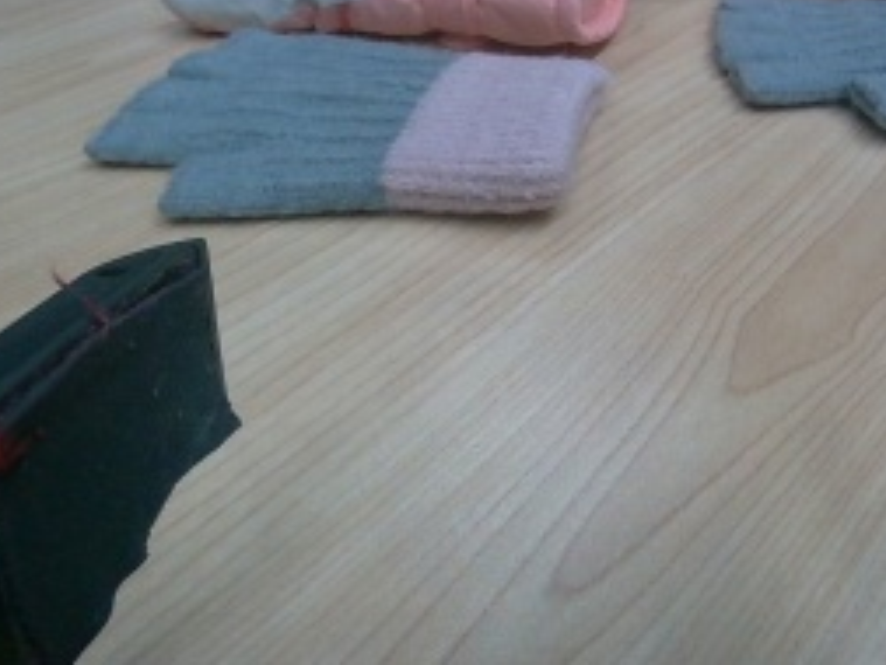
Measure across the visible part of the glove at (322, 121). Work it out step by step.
True size ≈ 15.7 cm
Edge pixels: (102, 126), (589, 116)
Apparent size = √((589 − 102)² + (126 − 116)²) = 487 px
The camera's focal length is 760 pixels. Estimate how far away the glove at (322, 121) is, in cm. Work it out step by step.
Distance = focal length × true size / apparent size = 760 × 15.7 / 487 = 24.5 cm
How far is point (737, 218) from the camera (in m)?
0.213
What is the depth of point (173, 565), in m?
0.136
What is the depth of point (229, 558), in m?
0.137
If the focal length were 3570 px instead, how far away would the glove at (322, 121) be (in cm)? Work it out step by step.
Distance = focal length × true size / apparent size = 3570 × 15.7 / 487 = 115.1 cm
